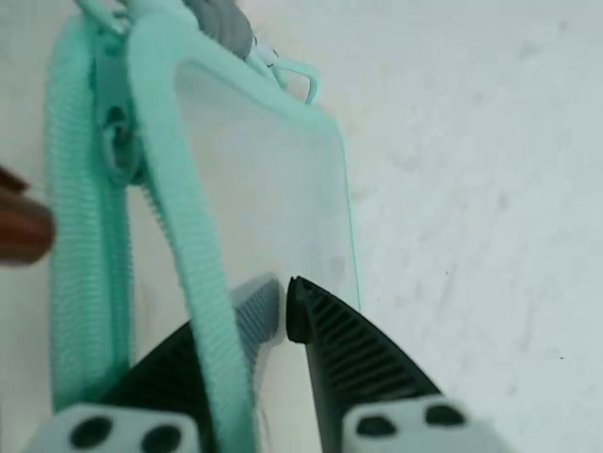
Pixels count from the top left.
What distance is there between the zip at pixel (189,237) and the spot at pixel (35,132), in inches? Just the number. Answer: 10.0
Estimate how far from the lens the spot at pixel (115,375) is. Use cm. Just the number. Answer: 7.2
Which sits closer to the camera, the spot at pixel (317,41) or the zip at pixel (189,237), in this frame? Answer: zip at pixel (189,237)
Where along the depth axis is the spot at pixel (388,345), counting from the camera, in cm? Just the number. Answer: 7.9
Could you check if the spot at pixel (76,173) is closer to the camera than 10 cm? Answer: Yes
